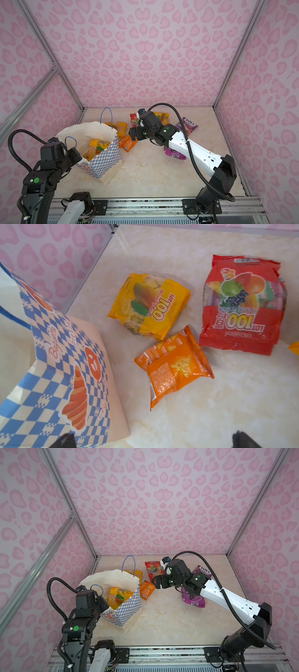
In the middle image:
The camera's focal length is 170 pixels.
**Would the gripper still be short of the orange packet @ [176, 368] after advancing 460 mm in the direction it points?**
No

**how much left or right till im lined up with the orange packet @ [176, 368]
Use millimeters. Number only. Use signs: + is right.**
46

